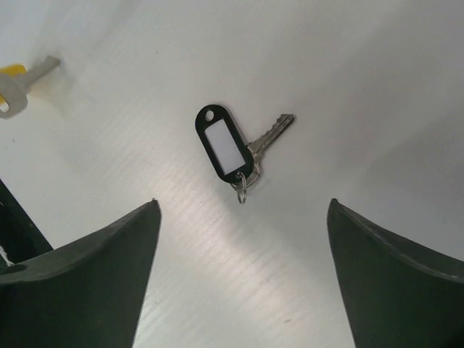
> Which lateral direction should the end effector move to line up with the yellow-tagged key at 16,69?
Left.
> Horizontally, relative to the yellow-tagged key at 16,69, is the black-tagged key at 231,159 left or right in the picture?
Right.
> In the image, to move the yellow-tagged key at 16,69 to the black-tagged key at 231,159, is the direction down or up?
Down.
